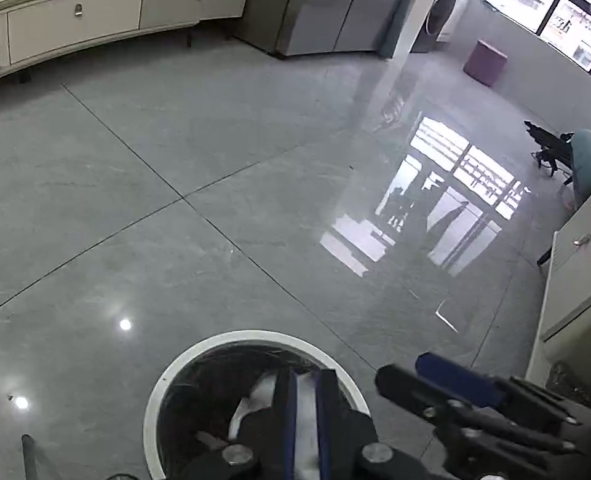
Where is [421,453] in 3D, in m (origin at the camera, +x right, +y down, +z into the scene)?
(0.248, 0.413, 0.625)

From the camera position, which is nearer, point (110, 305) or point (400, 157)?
point (110, 305)

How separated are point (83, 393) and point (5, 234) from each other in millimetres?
453

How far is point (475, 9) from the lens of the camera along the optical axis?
2757 mm

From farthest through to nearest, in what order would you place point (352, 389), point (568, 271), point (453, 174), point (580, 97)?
1. point (580, 97)
2. point (453, 174)
3. point (568, 271)
4. point (352, 389)

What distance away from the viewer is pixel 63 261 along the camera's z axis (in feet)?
2.31

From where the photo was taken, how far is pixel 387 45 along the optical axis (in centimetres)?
222.5

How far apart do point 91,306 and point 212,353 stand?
1.309 feet

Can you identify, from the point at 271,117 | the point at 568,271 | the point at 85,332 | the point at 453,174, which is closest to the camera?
the point at 85,332

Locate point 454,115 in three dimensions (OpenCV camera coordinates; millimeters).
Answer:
(897, -733, 1946)

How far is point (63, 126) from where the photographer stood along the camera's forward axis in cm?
100.1

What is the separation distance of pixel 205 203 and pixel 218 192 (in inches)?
2.26

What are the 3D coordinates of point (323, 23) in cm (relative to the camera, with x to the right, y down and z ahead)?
(13.3, -110.1, 167.9)

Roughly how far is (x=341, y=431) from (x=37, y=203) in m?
0.97

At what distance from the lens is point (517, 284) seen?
1076mm

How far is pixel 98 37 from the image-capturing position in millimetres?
1193

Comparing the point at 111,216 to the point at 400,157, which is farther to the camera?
the point at 400,157

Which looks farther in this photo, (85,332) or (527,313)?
(527,313)

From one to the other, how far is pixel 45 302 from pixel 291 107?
1097 mm

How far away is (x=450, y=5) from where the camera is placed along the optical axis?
2.53m

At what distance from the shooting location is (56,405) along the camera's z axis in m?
0.51

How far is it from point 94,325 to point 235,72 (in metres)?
1.24

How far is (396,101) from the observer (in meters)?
1.78
